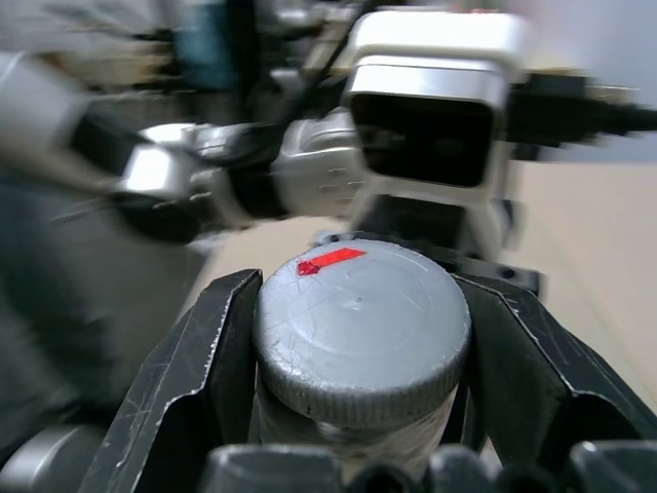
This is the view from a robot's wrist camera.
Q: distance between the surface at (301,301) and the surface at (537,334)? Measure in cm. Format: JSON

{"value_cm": 4.4}

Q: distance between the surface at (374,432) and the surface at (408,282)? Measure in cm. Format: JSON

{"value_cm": 3.2}

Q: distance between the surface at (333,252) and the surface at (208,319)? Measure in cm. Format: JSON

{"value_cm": 3.7}

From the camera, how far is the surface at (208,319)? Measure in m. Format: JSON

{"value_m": 0.073}

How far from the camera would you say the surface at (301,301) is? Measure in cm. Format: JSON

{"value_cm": 8.5}

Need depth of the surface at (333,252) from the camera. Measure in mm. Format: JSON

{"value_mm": 99}

